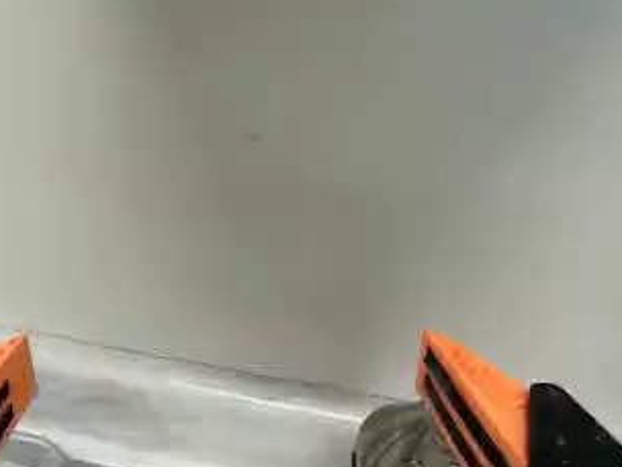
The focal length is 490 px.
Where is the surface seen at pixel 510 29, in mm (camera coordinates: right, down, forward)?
(94, -98, 256)

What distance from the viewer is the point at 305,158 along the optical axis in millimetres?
298

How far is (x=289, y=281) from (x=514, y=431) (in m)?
0.224

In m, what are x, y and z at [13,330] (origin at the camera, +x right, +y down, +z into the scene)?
(-0.270, 0.089, 0.405)

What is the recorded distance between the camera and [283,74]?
10.73 inches

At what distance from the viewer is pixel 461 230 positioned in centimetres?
31.6

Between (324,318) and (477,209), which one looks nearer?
(477,209)

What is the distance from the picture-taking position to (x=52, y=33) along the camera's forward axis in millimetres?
267

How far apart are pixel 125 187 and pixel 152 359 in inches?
6.37

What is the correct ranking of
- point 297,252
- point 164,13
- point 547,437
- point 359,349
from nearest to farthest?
point 547,437, point 164,13, point 297,252, point 359,349

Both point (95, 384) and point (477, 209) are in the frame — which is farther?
point (95, 384)

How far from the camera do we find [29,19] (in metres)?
0.263

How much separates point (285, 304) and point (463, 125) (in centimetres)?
16.7

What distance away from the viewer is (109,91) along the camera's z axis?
283mm

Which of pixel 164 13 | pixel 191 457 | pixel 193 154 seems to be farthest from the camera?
pixel 191 457

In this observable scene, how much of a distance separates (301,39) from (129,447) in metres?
0.373

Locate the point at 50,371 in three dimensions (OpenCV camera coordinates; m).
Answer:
(-0.225, 0.120, 0.390)

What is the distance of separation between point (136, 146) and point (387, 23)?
16.4 cm

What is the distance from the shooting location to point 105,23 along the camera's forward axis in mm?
262

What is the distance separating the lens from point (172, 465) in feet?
1.378

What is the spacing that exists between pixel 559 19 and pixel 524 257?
135 millimetres

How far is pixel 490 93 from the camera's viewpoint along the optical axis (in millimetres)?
272
